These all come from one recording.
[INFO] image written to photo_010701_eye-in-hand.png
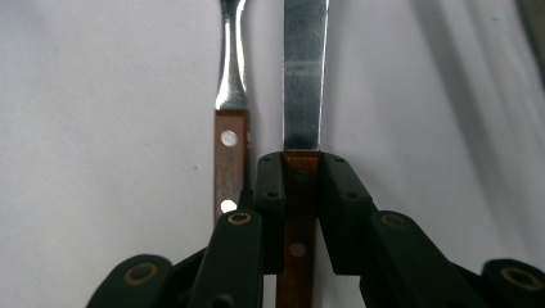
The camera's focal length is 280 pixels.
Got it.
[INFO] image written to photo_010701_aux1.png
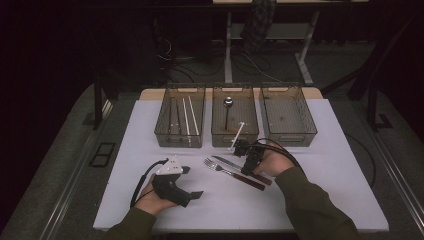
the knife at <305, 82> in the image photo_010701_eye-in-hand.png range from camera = 3.4 in
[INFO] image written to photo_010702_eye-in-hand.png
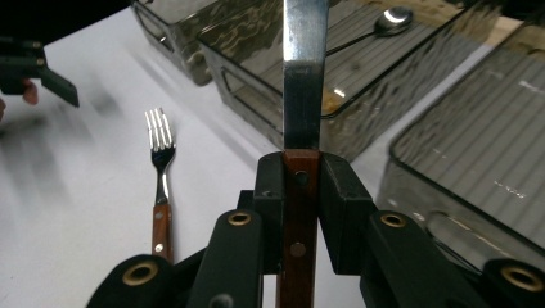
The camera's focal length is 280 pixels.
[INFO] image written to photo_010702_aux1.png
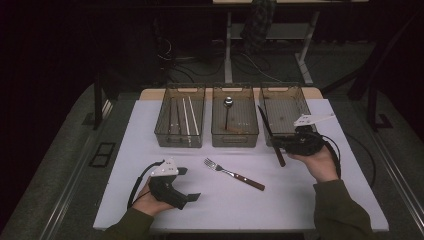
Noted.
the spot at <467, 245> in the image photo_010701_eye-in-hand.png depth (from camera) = 4.4 in
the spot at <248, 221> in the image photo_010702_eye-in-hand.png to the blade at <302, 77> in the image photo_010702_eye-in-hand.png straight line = 1.9 in
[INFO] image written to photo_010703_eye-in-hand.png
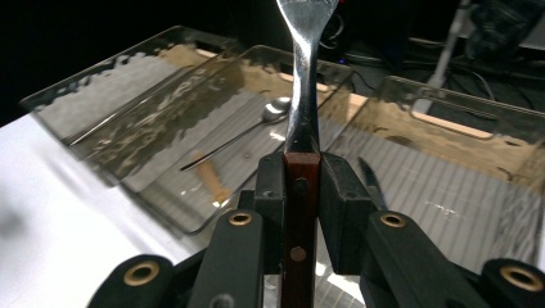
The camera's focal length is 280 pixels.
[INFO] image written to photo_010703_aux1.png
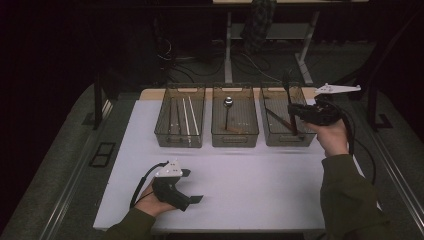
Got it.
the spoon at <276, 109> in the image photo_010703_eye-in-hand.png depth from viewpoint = 15.2 in
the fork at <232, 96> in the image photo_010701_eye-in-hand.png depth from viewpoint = 4.3 in
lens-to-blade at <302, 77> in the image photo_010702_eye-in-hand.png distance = 3.5 in
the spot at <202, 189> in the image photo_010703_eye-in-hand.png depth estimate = 12.8 in
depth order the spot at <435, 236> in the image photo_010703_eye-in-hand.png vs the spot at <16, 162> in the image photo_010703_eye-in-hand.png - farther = the spot at <16, 162> in the image photo_010703_eye-in-hand.png
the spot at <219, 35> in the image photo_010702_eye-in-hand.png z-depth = 11.0 in
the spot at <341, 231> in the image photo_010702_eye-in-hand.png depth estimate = 2.8 in
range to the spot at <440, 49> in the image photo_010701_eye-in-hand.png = 4.0 in
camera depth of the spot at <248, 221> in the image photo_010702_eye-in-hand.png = 2.7 in
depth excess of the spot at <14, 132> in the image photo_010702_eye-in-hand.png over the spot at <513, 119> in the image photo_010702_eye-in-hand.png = 3.6 in
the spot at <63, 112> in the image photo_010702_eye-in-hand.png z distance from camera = 13.0 in
